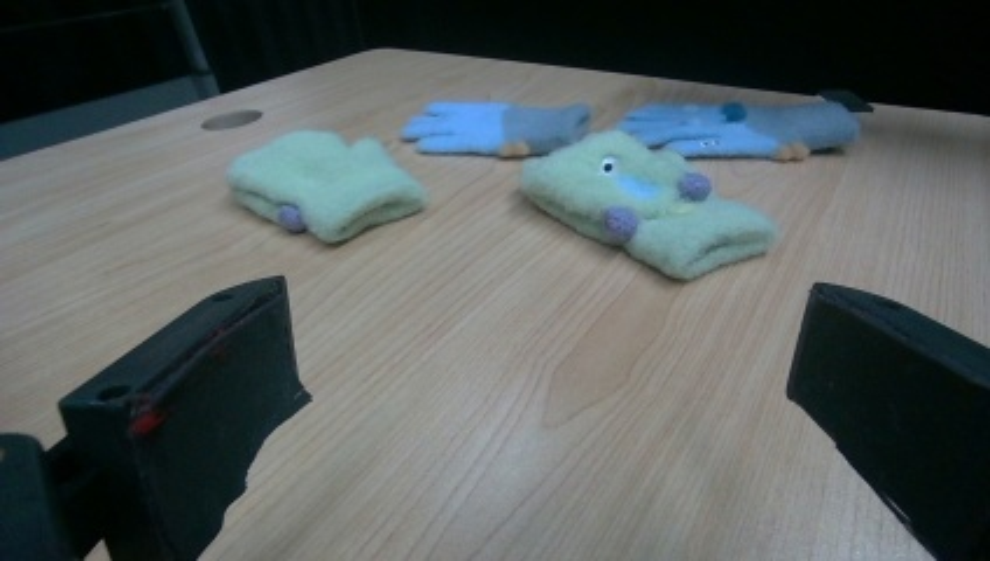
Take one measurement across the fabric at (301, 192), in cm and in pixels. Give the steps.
True span ≈ 7.6 cm
Opposite edges: (255, 211), (387, 159)
Span in the image = √((387 − 255)² + (211 − 159)²) = 142 px
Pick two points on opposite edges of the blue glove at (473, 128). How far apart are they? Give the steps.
True span ≈ 12.7 cm
Opposite edges: (405, 127), (587, 130)
Span in the image = √((587 − 405)² + (130 − 127)²) = 182 px
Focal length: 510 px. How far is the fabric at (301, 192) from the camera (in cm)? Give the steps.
Depth = focal length × true span / span in the image = 510 × 7.6 / 142 = 27.3 cm
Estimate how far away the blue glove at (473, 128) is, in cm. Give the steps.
Depth = focal length × true span / span in the image = 510 × 12.7 / 182 = 35.6 cm
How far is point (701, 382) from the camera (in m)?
0.164
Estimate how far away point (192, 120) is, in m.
0.431
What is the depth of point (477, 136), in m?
0.332
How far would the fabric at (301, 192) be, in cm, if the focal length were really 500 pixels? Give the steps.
Depth = focal length × true span / span in the image = 500 × 7.6 / 142 = 26.8 cm
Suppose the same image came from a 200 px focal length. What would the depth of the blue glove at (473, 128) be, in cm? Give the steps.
Depth = focal length × true span / span in the image = 200 × 12.7 / 182 = 14.0 cm
